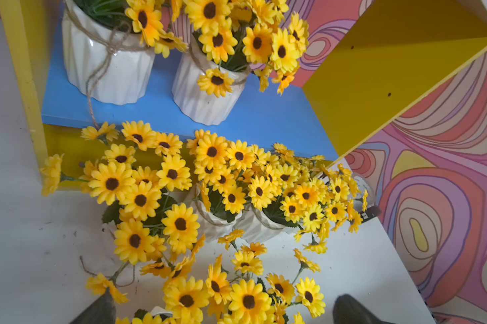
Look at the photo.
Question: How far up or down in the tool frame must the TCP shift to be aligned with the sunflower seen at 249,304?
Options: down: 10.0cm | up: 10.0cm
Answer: down: 10.0cm

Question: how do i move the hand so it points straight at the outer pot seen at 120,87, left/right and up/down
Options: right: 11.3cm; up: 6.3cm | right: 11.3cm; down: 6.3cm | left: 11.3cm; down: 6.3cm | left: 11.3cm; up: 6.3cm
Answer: left: 11.3cm; up: 6.3cm

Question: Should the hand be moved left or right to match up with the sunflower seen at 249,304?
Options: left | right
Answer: right

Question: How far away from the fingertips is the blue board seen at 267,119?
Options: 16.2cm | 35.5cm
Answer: 35.5cm

